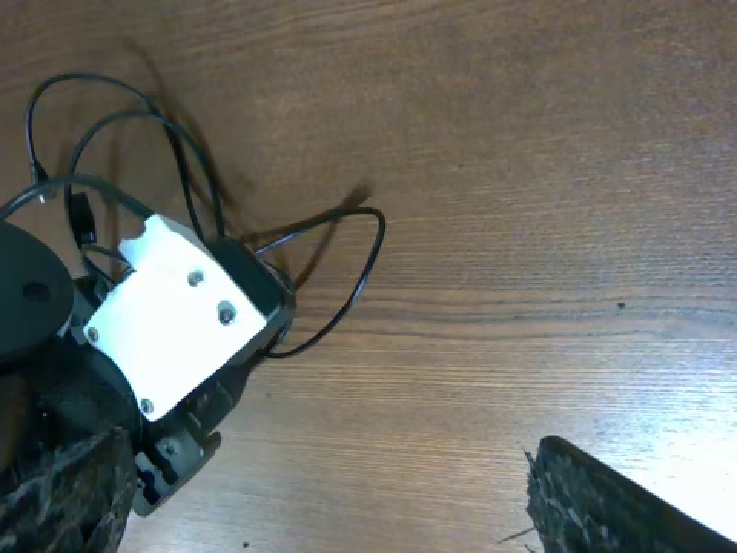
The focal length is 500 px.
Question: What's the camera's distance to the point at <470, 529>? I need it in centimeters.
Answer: About 30.4 centimeters.

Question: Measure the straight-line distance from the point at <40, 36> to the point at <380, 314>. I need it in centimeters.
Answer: About 28.6 centimeters.

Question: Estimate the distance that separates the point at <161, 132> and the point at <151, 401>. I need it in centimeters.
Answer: About 18.7 centimeters.

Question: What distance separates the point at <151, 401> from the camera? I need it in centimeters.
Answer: About 18.5 centimeters.

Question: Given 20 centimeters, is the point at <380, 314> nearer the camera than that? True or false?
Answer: False.

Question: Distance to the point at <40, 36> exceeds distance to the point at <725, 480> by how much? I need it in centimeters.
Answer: About 4.6 centimeters.

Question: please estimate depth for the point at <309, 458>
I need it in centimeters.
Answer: About 32.1 centimeters.

